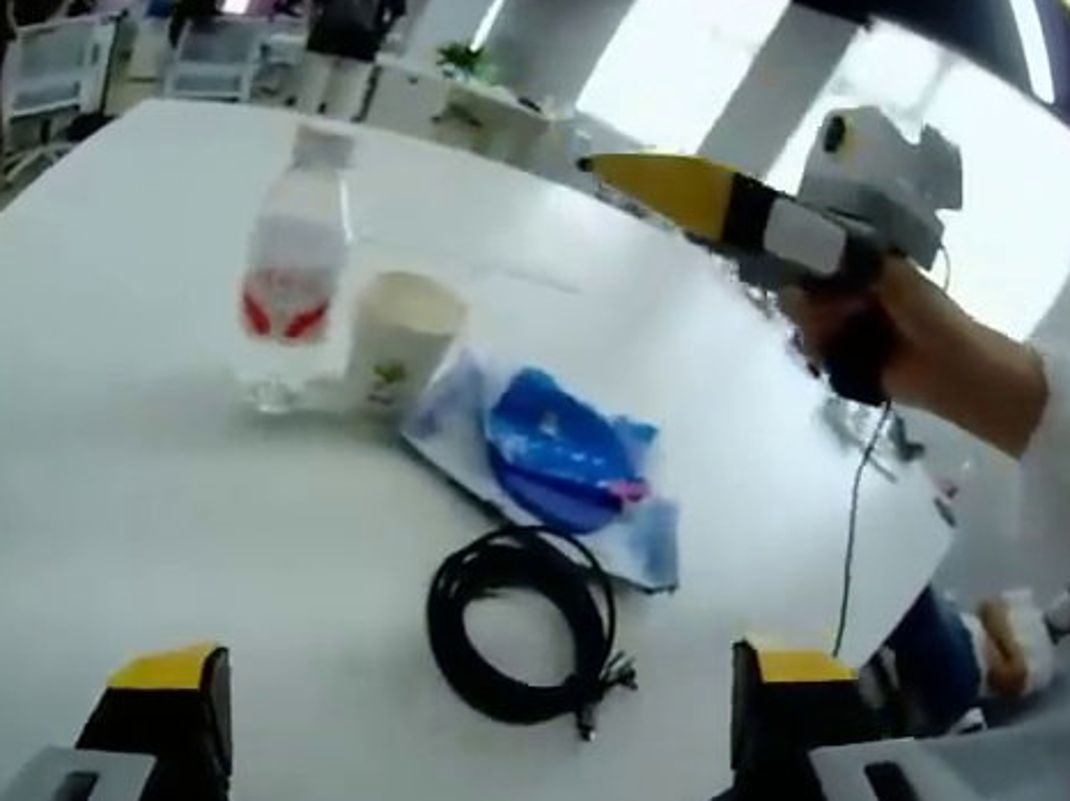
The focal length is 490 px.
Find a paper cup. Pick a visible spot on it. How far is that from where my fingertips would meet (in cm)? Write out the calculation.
Where the fingertips would meet: at (454, 632), depth ~ 12.4 cm
Paper cup: at (409, 315), depth ~ 29.1 cm
Forward = object depth - fingertip depth = 29.1 - 12.4 = 16.7 cm
Right of the fingertips ~ -3.1 cm
Down from the fingertips ~ -13.0 cm
Straight-line distance = sqrt(forward**2 + right**2 + down**2) = sqrt(16.7**2 + (-3.1)**2 + (-13.0)**2) = 21.4 cm
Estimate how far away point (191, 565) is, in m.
0.21
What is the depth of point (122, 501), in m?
0.21
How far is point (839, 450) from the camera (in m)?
0.73
